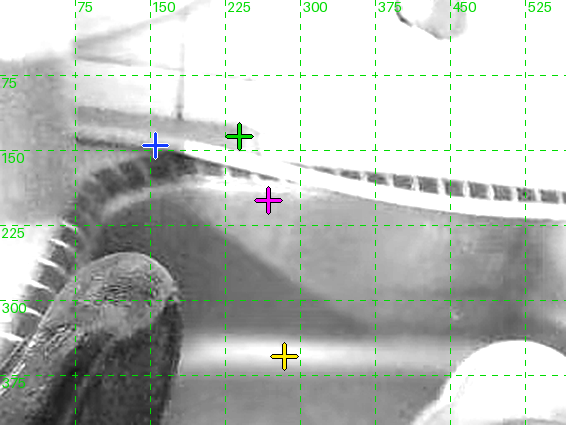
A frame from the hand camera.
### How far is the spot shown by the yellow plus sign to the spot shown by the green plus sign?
~16.4 cm

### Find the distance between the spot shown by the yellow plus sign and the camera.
It's about 48.5 cm away.

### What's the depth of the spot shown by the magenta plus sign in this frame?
44.8 cm, roughly.

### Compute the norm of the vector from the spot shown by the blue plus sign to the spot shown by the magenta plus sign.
My estimate is 8.1 cm.

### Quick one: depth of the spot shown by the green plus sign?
Around 49.9 cm.

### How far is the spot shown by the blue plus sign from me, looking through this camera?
44.6 cm from the camera.

